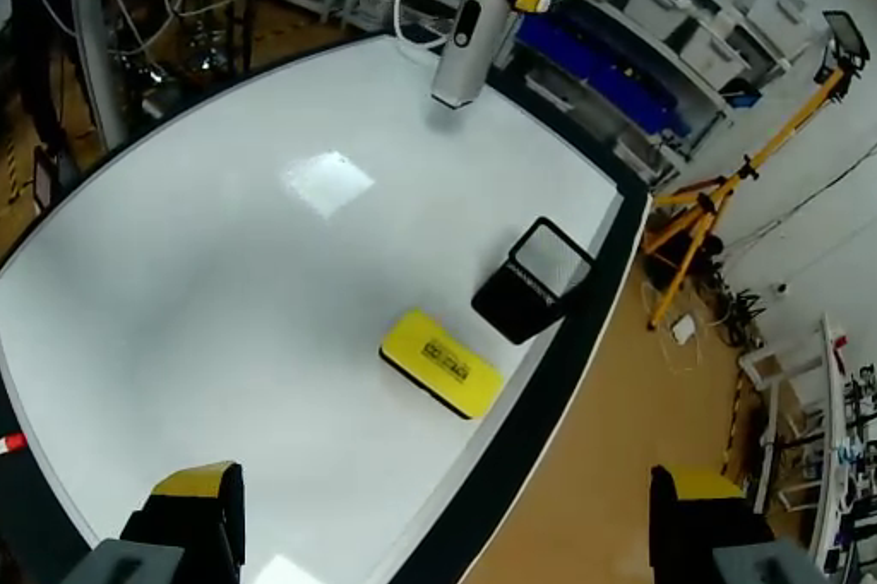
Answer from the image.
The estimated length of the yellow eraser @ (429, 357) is 0.11 metres.
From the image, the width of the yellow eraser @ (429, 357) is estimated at 0.05 metres.
